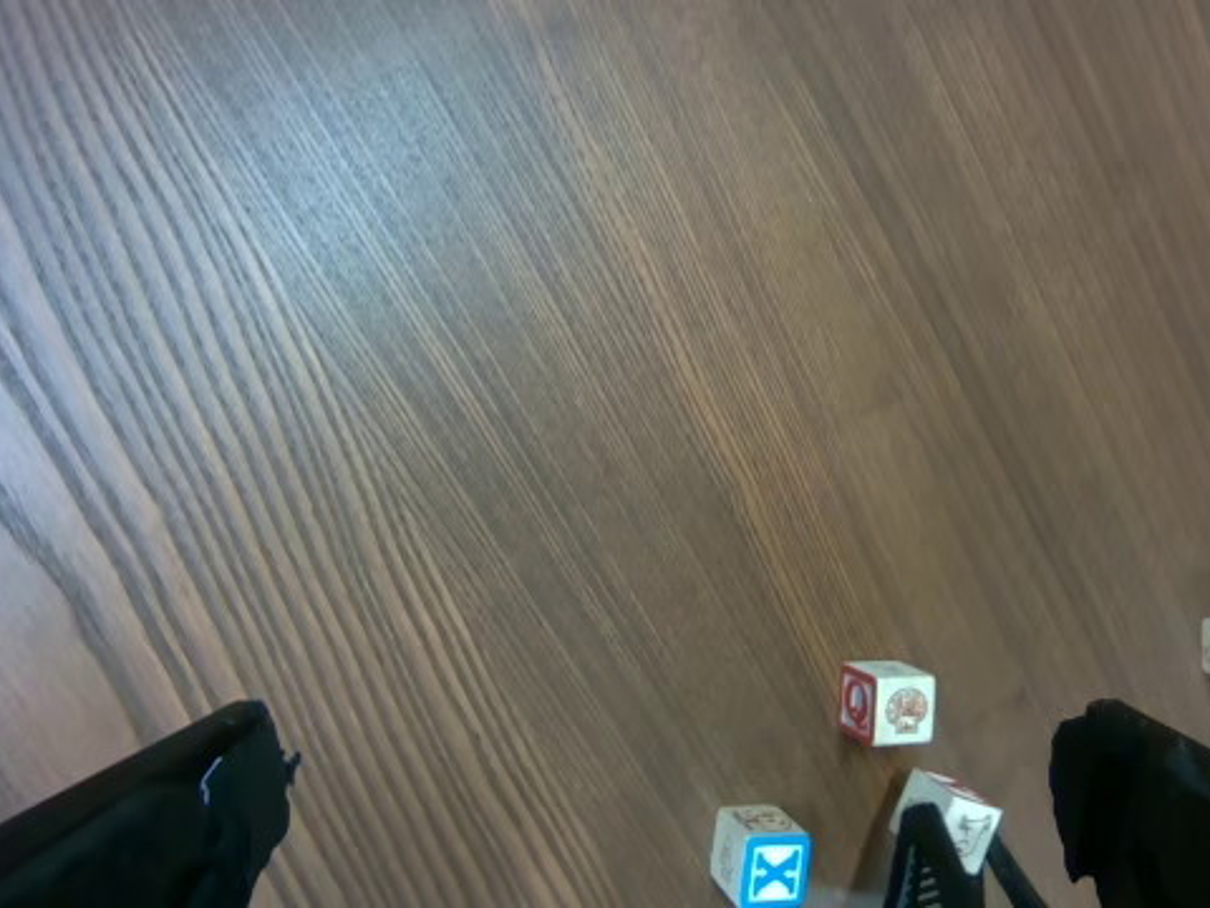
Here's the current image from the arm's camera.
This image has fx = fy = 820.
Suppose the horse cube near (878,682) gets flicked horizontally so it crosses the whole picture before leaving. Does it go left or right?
Left
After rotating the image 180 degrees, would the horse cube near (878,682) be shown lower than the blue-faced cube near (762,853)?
Yes
